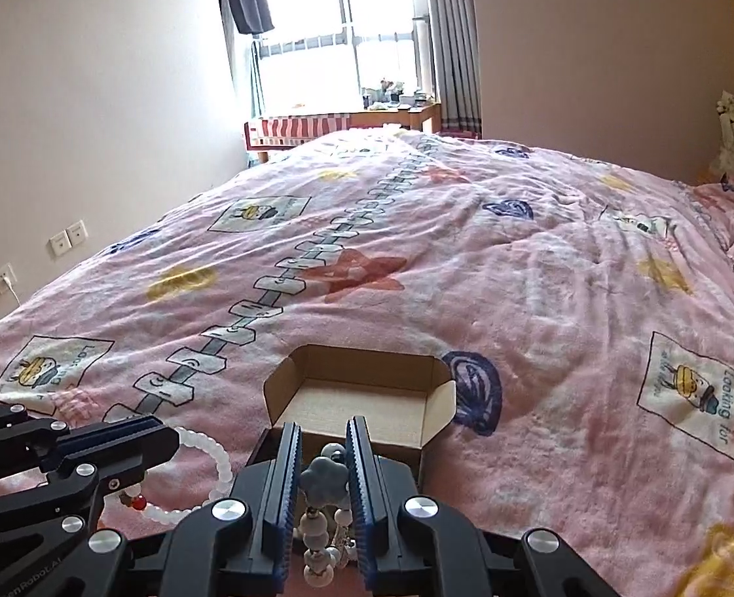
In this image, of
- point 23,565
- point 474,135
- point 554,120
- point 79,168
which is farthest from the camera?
point 474,135

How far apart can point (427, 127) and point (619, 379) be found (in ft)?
6.912

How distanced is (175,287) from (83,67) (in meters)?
1.451

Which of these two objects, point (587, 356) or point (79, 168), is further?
point (79, 168)

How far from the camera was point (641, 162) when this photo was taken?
155.6cm

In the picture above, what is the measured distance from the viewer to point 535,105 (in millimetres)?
1715

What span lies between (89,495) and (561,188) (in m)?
1.143

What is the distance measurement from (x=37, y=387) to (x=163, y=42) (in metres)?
1.900

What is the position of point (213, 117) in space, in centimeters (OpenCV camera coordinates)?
(-84.7, -105.7, 202.3)

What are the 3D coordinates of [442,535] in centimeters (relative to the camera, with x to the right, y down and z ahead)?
(1.6, 4.7, 7.0)

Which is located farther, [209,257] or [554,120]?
[554,120]

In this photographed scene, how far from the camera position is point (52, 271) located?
1295 mm

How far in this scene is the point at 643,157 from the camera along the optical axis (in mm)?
1538

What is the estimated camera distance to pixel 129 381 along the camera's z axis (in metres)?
0.425

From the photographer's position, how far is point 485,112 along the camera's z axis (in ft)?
6.123

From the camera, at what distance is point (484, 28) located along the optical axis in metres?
1.621

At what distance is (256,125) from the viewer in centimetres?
234.1
